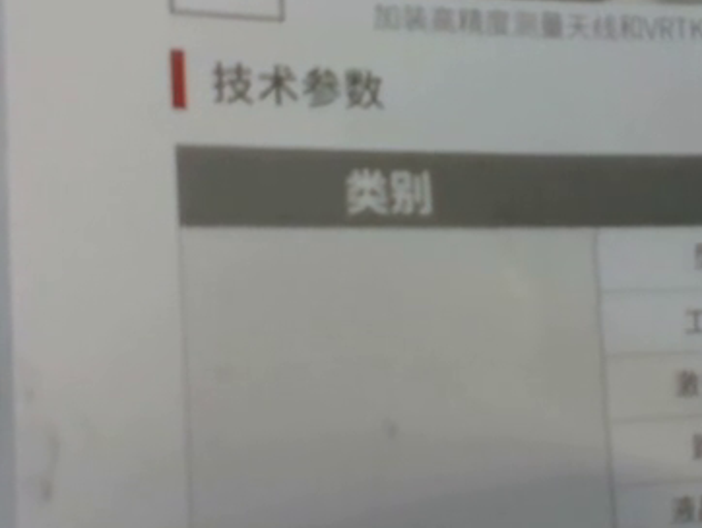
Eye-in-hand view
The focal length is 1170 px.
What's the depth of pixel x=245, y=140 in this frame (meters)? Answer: 0.128 m
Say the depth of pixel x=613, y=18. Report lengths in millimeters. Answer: 139 mm
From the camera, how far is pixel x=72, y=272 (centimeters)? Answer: 12.3 cm
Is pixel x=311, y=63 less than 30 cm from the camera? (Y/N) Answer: Y
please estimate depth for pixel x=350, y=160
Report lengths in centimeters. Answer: 13.0 cm
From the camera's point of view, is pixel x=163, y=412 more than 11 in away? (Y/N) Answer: N
